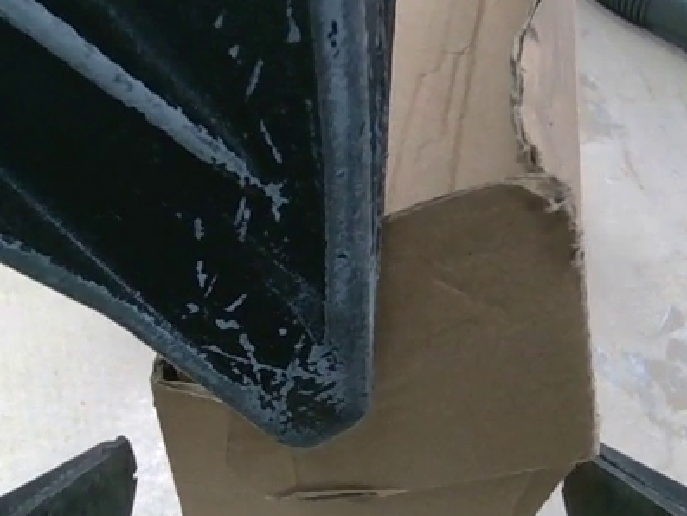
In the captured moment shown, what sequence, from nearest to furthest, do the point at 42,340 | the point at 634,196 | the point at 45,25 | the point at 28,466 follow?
the point at 45,25, the point at 28,466, the point at 42,340, the point at 634,196

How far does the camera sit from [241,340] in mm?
81

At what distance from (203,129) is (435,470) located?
6.1 cm

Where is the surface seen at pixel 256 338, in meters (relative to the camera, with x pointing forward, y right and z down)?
(0.080, -0.009, 0.009)

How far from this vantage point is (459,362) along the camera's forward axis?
0.09m

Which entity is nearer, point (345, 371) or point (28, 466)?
point (345, 371)

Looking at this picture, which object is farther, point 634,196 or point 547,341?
point 634,196

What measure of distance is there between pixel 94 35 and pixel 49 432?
27.1cm

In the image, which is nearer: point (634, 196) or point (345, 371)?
point (345, 371)

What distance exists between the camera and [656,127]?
18.96 inches

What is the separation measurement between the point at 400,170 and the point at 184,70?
0.03m

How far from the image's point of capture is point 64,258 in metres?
0.07

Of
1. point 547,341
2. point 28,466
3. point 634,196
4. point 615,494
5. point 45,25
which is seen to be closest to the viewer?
point 45,25

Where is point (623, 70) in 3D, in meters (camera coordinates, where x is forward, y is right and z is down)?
(0.523, 0.195, -0.130)

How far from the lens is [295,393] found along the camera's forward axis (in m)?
0.08

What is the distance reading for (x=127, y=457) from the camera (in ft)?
0.45

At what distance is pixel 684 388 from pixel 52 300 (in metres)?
0.30

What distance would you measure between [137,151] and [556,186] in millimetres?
40

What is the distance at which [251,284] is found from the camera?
7.6 centimetres

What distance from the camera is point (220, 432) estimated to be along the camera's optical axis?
0.376 ft

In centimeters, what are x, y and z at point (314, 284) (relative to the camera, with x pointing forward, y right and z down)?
(7.5, -0.3, 0.3)

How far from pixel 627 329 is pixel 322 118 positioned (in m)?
0.34

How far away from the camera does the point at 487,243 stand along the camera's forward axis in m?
0.08
